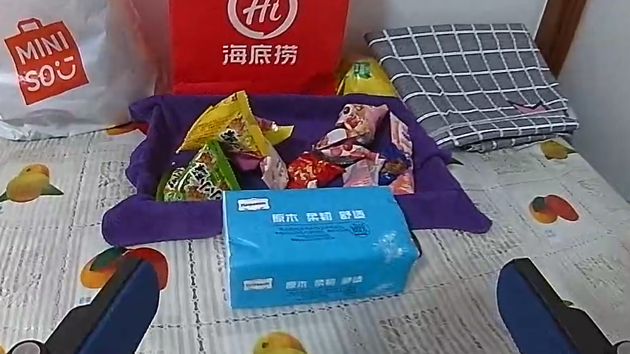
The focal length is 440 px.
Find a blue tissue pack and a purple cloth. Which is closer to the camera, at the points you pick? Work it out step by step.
Blue tissue pack: pixel (294, 244), depth ≈ 32.9 cm
Purple cloth: pixel (439, 203), depth ≈ 44.1 cm
Depths: 32.9 < 44.1
Closer to the camera: blue tissue pack
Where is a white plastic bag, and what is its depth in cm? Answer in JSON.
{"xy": [39, 15], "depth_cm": 38.2}
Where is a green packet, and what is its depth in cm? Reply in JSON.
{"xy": [207, 174], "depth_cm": 40.7}
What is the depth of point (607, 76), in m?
0.69
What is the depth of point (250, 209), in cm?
35.4
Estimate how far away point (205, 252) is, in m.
0.38
